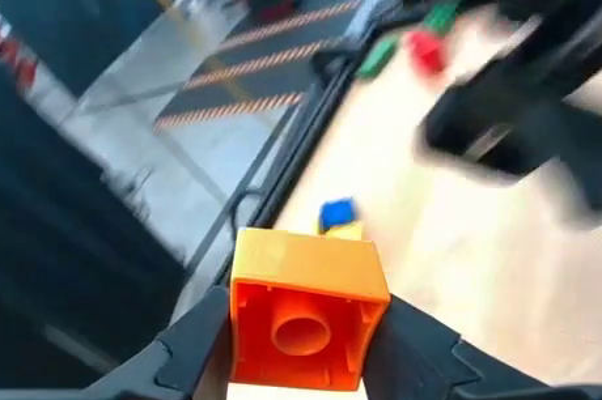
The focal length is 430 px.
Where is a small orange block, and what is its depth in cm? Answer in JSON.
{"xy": [312, 296], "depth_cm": 9.2}
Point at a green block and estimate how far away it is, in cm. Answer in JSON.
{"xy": [384, 50], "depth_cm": 58.1}
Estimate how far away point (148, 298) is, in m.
1.647
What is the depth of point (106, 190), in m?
1.564
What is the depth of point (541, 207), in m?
0.330
